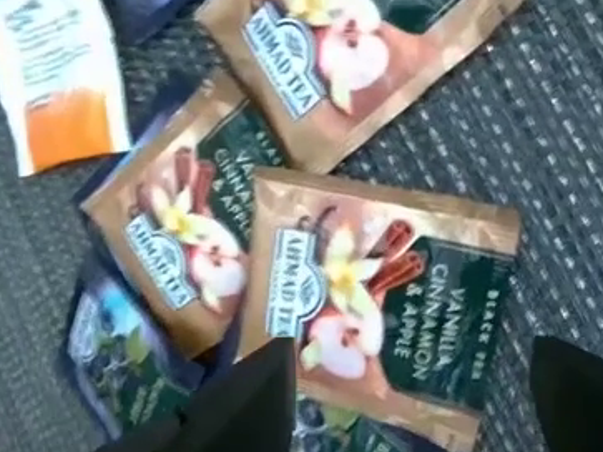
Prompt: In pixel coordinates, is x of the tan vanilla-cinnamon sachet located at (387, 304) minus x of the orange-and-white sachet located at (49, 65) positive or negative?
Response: Positive

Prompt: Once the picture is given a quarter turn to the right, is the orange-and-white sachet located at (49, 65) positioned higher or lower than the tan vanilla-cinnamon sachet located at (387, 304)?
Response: Higher

